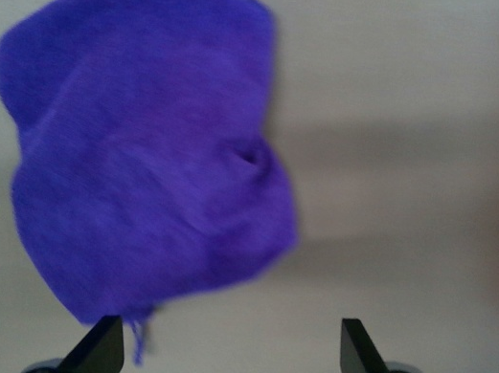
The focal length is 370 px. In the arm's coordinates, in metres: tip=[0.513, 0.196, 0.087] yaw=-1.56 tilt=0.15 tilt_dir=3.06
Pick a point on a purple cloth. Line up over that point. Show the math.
Purple cloth: pixel (152, 198)
Going straight down, the gripper lands at: (242, 257)
Offset right in the image ≈ -0.051 m
Offset up in the image ≈ 0.042 m
Image right, in the arm's axes = (cos(yaw), sin(yaw)) = (cos(-1.56), sin(-1.56)) = (0.011, -1.000)
Image up, in the arm's axes = (-sin(yaw), cos(yaw)) = (1.000, 0.011)
Move = offset right × image right + offset up × image up = -0.051 × (0.011, -1.000) + 0.042 × (1.000, 0.011) = (0.041, 0.051) m
Target = tip + move = (0.513, 0.196) + (0.041, 0.051) = (0.554, 0.247) m
Length of the move = √(0.041² + 0.051²) = 0.065 m
Lined up before moving (within 0.02 m)? 0.065 ≥ 0.02, so no
